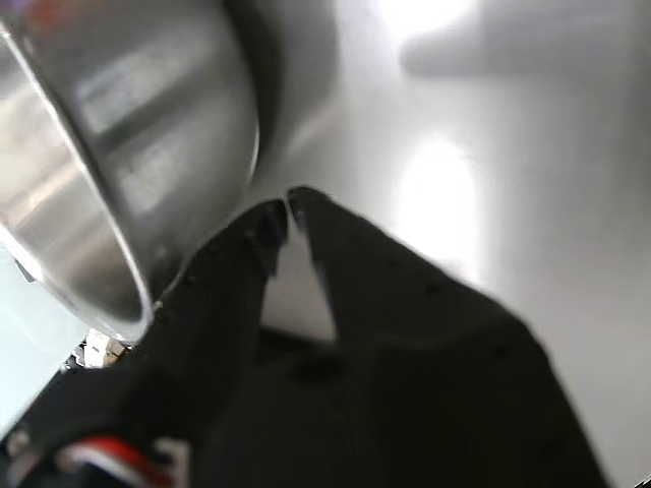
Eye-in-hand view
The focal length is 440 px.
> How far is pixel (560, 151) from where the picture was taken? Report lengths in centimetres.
13.9cm.
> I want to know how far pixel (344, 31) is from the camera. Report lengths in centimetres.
14.6cm.
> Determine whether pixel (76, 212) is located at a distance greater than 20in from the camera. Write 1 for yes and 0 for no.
0
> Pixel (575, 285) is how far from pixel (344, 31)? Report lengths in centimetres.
15.0cm.
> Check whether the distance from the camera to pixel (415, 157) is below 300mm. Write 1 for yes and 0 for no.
1
